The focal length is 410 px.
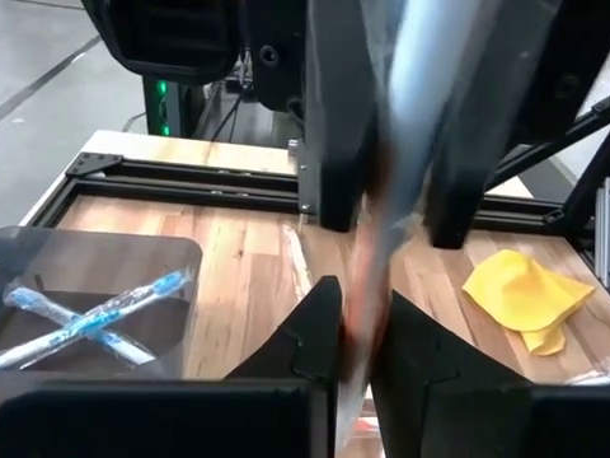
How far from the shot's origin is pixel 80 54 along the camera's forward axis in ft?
11.017

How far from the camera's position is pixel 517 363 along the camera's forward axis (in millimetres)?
435

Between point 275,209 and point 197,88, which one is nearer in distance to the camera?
point 275,209

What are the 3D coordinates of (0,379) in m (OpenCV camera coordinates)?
(-0.233, 0.115, 0.315)

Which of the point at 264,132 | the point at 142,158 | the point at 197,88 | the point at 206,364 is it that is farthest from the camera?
the point at 264,132

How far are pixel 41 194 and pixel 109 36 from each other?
215.4 centimetres

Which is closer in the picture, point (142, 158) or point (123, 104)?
point (142, 158)

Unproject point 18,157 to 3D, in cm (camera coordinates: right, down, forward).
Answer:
(-147.6, -37.0, 213.6)

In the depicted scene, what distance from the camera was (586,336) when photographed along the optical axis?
18.76 inches

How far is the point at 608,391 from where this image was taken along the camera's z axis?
1.36 inches

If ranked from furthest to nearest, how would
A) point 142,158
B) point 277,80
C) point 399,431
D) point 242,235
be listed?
point 142,158
point 242,235
point 277,80
point 399,431

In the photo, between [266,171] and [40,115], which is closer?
[266,171]

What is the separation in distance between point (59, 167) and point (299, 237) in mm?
2021

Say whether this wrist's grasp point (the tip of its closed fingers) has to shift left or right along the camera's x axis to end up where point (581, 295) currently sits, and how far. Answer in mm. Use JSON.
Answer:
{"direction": "right", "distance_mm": 320}

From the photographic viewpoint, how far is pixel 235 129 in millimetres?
2428

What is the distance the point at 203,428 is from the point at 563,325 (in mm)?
563

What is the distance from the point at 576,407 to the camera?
3.4cm

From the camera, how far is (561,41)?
3.37 inches

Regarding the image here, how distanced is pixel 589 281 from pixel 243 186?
50.9 cm

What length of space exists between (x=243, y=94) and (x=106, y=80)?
3.753ft

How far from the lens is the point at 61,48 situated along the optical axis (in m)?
3.398

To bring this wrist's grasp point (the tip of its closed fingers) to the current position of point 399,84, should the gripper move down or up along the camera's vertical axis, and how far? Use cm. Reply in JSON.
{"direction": "up", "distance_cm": 3.7}

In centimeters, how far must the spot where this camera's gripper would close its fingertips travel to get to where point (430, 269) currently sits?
45.6

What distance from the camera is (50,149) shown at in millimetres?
2227

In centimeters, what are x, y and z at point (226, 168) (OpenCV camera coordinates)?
(-12.0, -9.3, 63.7)

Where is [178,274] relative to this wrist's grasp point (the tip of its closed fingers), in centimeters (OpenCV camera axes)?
(-13.4, 2.3, 28.9)

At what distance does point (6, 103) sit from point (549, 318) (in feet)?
10.220
